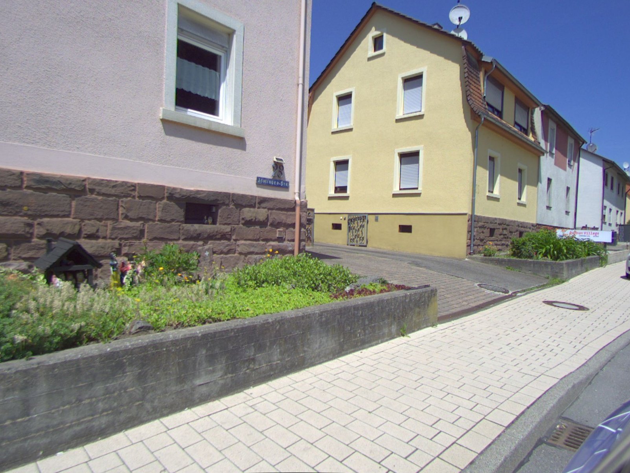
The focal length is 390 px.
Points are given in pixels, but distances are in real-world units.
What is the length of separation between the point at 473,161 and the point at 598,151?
88.9ft

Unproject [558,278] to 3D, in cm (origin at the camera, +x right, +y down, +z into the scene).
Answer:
(710, 116, 1178)

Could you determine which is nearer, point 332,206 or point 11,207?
point 11,207

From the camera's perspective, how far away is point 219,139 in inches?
248

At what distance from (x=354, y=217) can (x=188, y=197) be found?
11.5 m

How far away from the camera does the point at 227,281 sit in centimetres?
490

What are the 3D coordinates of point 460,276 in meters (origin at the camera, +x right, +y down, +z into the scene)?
(3.59, 0.95, 9.85)

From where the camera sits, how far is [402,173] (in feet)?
51.1

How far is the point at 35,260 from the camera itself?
4.18 meters

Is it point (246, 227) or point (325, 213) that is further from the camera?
point (325, 213)

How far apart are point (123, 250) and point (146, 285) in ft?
3.74

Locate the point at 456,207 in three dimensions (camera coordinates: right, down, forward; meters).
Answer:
(4.93, -0.96, 13.92)

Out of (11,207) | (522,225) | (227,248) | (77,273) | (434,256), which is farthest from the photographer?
(522,225)

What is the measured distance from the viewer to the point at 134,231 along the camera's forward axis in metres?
5.27

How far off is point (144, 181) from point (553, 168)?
21.6 m

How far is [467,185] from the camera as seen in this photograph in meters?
13.6

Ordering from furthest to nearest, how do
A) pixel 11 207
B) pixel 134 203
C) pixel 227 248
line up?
pixel 227 248
pixel 134 203
pixel 11 207

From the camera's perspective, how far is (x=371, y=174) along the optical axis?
53.7 ft

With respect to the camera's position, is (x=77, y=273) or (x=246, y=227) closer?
(x=77, y=273)

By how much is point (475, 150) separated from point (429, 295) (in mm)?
8105

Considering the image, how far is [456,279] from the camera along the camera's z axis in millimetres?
9439

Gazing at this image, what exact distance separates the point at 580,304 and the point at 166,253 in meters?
7.94

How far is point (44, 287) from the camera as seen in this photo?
323 cm
